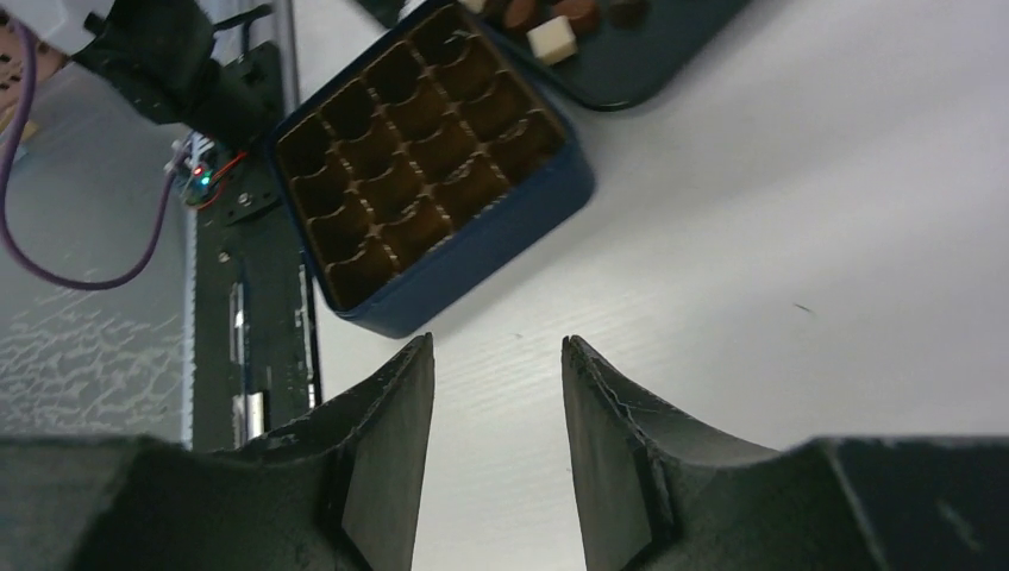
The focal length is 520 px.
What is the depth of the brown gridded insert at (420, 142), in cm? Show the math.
Physical span ≈ 17.6 cm
Edges: (307, 234), (513, 69)
Span in the image = √((513 - 307)² + (234 - 69)²) = 264 px
Depth = focal length × physical span / span in the image = 520 × 17.6 / 264 = 34.7 cm
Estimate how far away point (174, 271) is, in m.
0.465
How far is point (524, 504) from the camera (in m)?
0.289
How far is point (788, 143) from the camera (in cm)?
29.7
